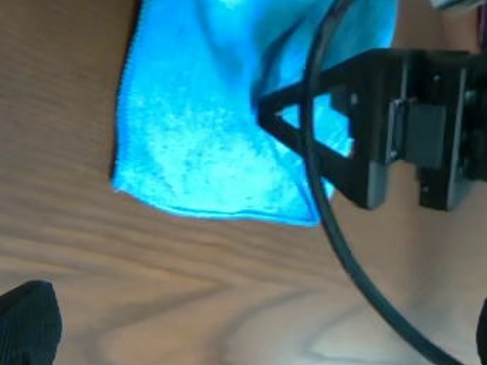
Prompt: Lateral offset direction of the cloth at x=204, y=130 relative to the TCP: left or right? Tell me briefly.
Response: left

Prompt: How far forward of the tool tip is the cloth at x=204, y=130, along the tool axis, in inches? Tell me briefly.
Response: Approx. 7.4 inches.

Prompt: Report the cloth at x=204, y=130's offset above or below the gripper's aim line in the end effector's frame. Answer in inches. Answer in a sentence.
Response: The gripper should go 1.8 inches down.

